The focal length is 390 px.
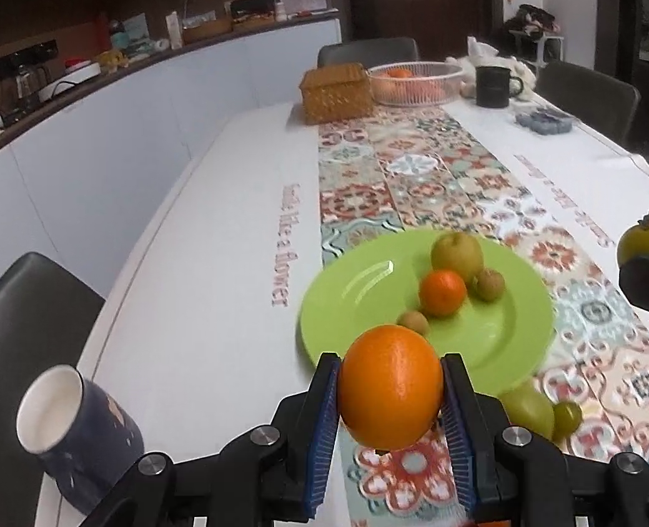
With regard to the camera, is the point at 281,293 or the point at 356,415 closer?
the point at 356,415

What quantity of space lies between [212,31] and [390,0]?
1.04m

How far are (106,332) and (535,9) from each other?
2386 mm

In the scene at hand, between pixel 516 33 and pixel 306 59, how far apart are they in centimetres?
117.6

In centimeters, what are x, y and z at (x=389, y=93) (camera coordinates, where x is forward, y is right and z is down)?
(86.5, 14.7, -41.7)

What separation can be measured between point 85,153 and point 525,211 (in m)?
1.25

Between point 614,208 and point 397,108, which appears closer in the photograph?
point 614,208

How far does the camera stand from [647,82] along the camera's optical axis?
132.9cm

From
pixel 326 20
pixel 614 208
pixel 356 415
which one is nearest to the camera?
pixel 356 415

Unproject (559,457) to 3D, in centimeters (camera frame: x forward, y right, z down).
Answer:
(6.1, 4.7, 4.1)

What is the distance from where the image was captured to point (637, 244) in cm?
9.4

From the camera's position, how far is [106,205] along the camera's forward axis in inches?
45.50

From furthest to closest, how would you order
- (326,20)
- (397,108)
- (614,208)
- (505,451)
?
(326,20)
(397,108)
(614,208)
(505,451)

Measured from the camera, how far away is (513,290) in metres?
0.32

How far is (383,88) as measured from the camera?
0.87 m

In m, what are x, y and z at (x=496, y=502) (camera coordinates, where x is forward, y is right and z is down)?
(0.060, 0.032, 0.048)

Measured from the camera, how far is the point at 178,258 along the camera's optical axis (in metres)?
0.50

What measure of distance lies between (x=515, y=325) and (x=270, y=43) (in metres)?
1.80

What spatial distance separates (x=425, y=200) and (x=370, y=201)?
0.244ft

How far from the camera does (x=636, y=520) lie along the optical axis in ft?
0.13

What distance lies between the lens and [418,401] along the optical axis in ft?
0.31

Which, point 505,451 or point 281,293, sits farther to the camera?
point 281,293

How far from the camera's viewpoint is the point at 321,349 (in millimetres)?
304
